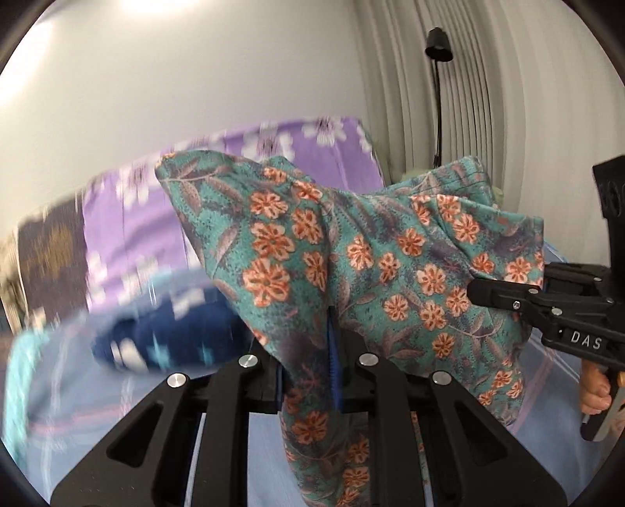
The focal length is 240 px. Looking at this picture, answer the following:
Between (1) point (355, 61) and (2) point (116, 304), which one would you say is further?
(1) point (355, 61)

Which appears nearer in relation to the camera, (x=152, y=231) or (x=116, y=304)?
(x=116, y=304)

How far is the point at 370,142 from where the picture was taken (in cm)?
117.9

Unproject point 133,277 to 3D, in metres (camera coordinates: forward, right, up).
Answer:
(0.732, -0.670, -0.090)

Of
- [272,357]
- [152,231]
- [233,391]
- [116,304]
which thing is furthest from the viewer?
[152,231]

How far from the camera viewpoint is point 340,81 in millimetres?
1200

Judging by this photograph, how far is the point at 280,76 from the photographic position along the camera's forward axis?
1.023 meters

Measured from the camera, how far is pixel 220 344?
0.311 metres

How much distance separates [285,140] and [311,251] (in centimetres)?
106.1

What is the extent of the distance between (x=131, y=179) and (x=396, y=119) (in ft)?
4.735

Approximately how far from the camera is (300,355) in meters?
0.089

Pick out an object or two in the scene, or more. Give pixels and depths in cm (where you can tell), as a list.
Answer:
- dark blue garment (168, 332): 31.8 cm
- black lamp (439, 46)

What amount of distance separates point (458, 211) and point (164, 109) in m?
1.217

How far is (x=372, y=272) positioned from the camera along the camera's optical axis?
129mm

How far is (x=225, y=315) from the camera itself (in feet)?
1.130

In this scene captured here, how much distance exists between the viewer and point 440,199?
0.134 meters

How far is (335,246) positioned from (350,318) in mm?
40

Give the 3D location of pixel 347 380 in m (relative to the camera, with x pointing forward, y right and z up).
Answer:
(0.073, 0.013, -0.043)
